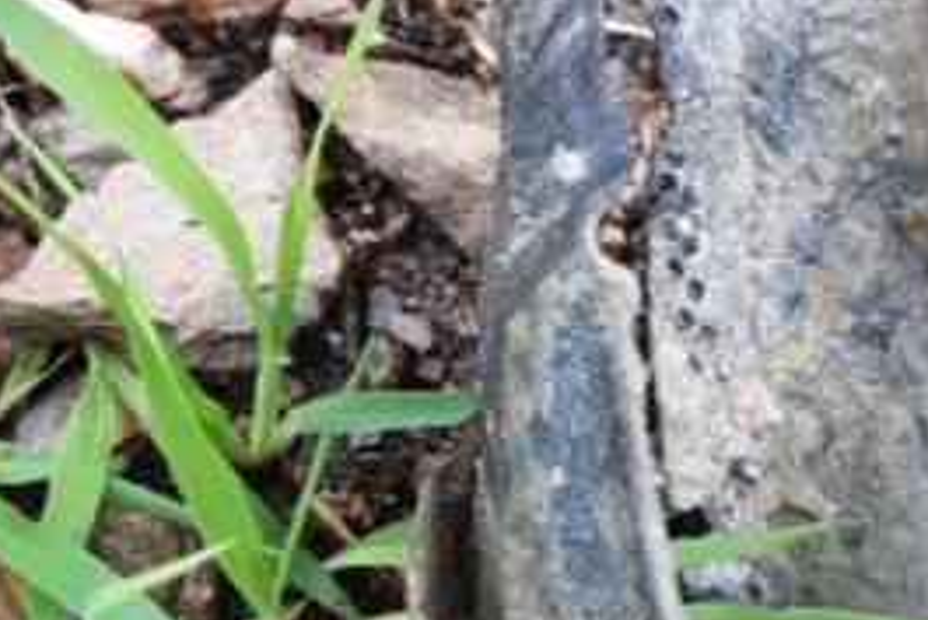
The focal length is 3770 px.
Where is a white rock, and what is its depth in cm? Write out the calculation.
Pixel: (180, 243)
Edges: (8, 331), (299, 169)
Span in the image = sqrt((299 - 8)^2 + (331 - 169)^2) = 333 px
Physical span ≈ 3.5 cm
Depth = focal length * physical span / span in the image = 3770 * 3.5 / 333 = 39.6 cm
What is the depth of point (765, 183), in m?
0.38
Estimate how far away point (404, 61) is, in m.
0.42
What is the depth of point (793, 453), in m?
0.38
